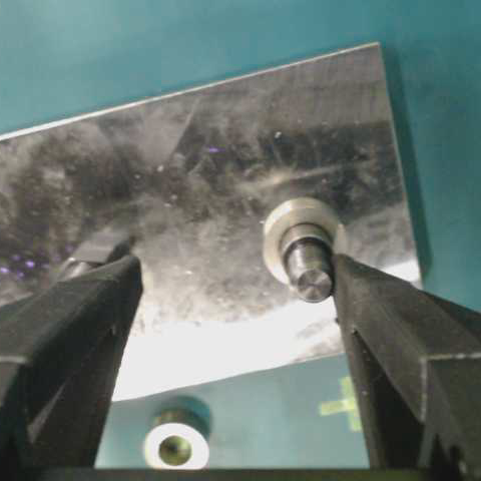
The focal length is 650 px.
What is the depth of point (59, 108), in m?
0.229
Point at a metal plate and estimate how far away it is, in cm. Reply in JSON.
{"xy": [195, 164], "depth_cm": 20.9}
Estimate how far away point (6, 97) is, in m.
0.228
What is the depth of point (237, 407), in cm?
26.5
